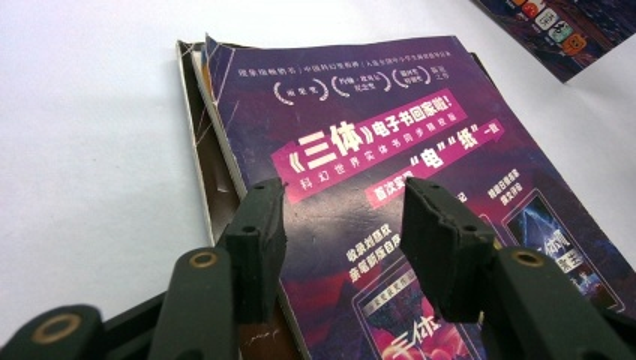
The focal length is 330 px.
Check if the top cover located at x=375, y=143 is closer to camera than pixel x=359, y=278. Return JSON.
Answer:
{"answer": false}
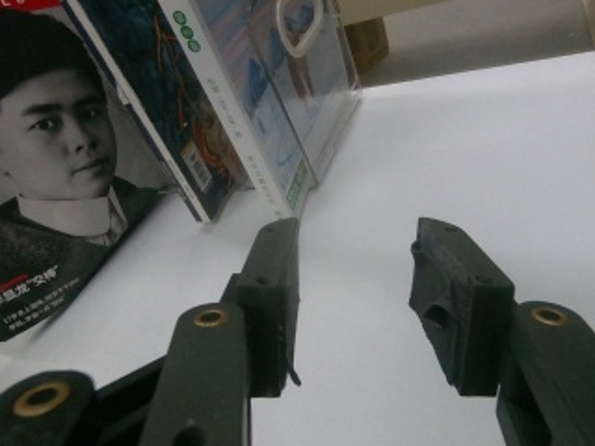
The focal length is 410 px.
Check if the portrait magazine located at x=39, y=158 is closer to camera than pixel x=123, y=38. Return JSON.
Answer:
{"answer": false}
